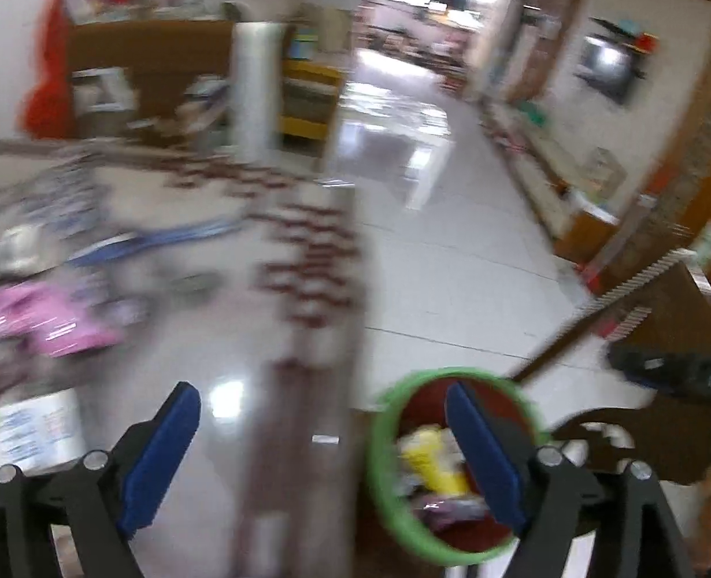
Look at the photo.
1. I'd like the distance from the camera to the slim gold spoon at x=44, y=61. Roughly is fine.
I can't spot any slim gold spoon.
2. Answer this for the image: the point at x=220, y=440 closer to the camera than the point at x=208, y=518? (Y/N)
N
3. Do you have the counter in sight? (Y/N)
Y
4. Locate a yellow packet with one point.
x=428, y=461
